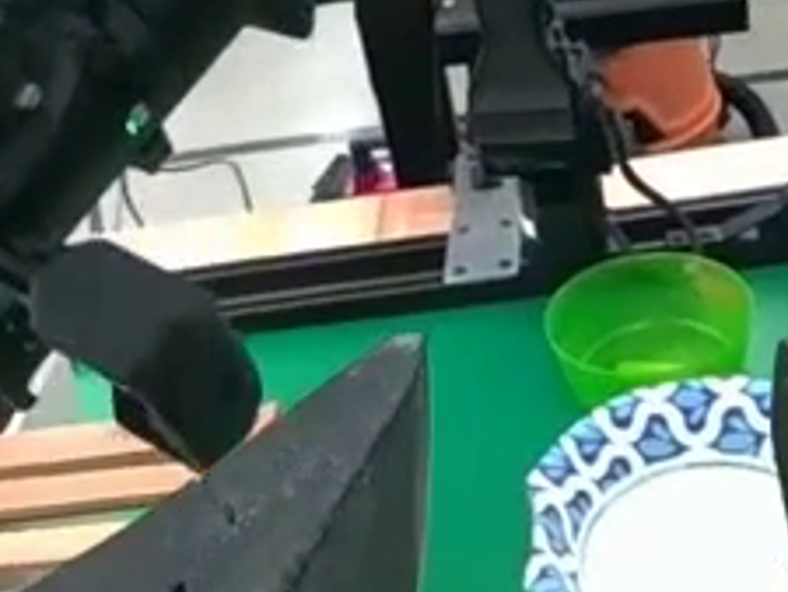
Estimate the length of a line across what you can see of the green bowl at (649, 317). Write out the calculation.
True size ≈ 11.4 cm
Edges: (552, 345), (749, 297)
Size in pixels = √((749 − 552)² + (345 − 297)²) = 203 px
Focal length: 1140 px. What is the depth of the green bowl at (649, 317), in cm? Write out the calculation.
Depth = focal length × true size / size in pixels = 1140 × 11.4 / 203 = 64.0 cm
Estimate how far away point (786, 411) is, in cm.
10.3
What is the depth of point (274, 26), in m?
0.346
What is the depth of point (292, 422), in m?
0.086
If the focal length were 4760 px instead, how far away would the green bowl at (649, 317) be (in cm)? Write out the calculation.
Depth = focal length × true size / size in pixels = 4760 × 11.4 / 203 = 267.3 cm
